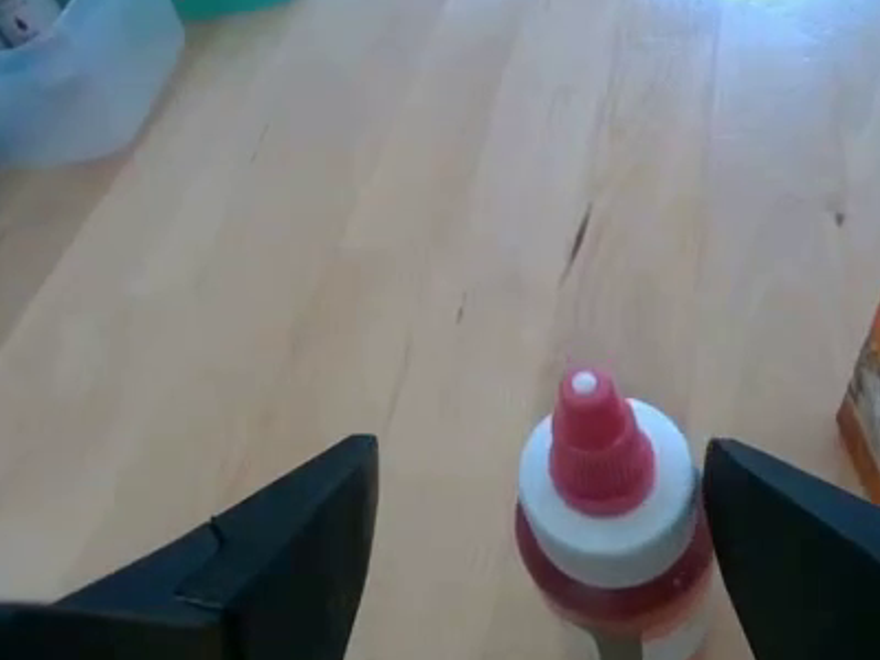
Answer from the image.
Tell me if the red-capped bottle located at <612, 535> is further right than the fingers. Yes.
